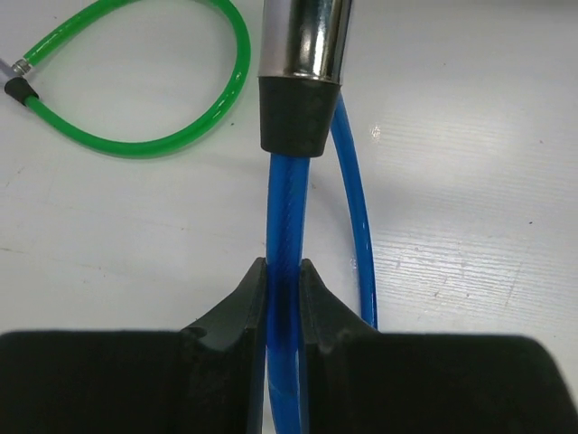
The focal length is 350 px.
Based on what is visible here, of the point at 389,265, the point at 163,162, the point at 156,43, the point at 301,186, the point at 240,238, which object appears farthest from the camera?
the point at 156,43

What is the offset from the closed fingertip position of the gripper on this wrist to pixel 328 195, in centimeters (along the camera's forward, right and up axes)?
(13.6, 3.3, 4.0)

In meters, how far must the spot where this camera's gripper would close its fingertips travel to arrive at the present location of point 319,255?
0.130

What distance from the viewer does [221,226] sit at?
0.292 m

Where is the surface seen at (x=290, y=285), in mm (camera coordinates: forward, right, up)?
(118, 0, -21)

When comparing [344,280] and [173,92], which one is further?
[173,92]

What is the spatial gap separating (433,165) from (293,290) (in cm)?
20.7

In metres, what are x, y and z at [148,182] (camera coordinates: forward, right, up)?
(0.310, -0.127, 0.035)

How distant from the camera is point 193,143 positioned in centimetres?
31.1

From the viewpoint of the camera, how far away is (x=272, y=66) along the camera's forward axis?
90 millimetres

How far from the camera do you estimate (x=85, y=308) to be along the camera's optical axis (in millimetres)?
295

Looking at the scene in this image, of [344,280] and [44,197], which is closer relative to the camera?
[344,280]

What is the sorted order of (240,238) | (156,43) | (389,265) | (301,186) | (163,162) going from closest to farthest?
1. (301,186)
2. (389,265)
3. (240,238)
4. (163,162)
5. (156,43)

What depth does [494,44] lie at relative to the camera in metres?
0.291

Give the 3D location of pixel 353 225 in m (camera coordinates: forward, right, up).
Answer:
(0.273, 0.048, -0.003)

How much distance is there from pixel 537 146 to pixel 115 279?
36.0 centimetres

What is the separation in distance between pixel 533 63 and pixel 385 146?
0.139 meters

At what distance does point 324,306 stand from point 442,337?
2.36 inches

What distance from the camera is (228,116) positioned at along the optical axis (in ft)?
1.022

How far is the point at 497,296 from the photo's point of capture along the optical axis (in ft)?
0.832

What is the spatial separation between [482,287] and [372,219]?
0.308ft

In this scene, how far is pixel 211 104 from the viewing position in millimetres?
316

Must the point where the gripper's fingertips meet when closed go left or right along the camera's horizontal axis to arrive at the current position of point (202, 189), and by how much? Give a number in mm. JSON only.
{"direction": "left", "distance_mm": 72}

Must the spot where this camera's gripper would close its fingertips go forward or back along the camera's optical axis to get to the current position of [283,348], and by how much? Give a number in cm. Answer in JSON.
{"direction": "back", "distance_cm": 2.4}

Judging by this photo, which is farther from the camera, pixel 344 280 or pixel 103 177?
pixel 103 177

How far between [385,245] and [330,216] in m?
0.048

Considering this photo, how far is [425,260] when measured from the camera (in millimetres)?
265
